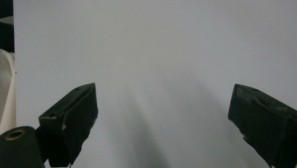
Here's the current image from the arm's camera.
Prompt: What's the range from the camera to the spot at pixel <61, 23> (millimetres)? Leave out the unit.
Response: 277

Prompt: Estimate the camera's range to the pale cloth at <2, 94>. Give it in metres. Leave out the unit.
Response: 0.216

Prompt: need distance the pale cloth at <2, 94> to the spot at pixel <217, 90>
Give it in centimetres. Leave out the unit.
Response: 28.6

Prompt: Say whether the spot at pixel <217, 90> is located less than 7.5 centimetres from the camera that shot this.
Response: no

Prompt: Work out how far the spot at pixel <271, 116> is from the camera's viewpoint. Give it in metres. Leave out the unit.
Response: 0.067

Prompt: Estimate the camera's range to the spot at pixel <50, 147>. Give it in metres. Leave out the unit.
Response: 0.065

